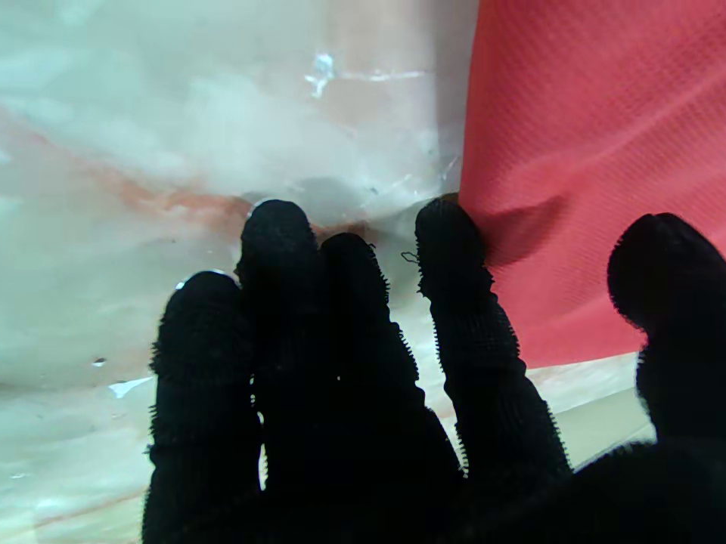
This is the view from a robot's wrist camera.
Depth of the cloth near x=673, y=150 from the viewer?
The image puts the cloth near x=673, y=150 at a depth of 11.5 cm.
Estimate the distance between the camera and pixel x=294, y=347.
In camera coordinates, pixel x=294, y=347 has a depth of 9.3 cm.
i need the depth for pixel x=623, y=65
From the look of it, pixel x=623, y=65 is 8.7 cm from the camera.
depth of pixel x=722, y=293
In this image, the depth of pixel x=722, y=293 is roughly 5.8 cm.
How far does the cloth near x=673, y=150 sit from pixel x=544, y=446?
Pixel x=544, y=446 and the cloth near x=673, y=150 sit about 9.6 cm from each other.
